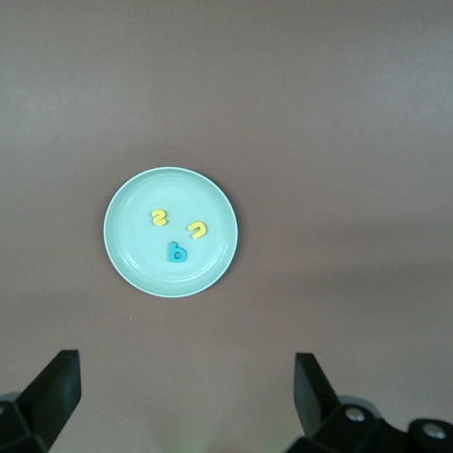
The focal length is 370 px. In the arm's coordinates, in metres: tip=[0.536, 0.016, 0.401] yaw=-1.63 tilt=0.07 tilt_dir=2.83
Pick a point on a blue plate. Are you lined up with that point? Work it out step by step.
Blue plate: at (157, 254)
Where the gripper would land: (209, 220)
Gap right in the picture ≈ -0.082 m
Gap up in the picture ≈ -0.054 m
Picture right, in the arm's axes = (cos(yaw), sin(yaw)) = (cos(-1.63), sin(-1.63)) = (-0.059, -0.998)
Picture up, in the arm's axes = (-sin(yaw), cos(yaw)) = (0.998, -0.059)
Move = gap right × picture right + gap up × picture up = -0.082 × (-0.059, -0.998) + (-0.054) × (0.998, -0.059) = (-0.049, 0.085) m
Target = tip + move = (0.536, 0.016) + (-0.049, 0.085) = (0.487, 0.101) m
Length of the move = √((-0.049)² + 0.085²) = 0.098 m
Lined up (within 0.02 m)? 0.098 ≥ 0.02, so no
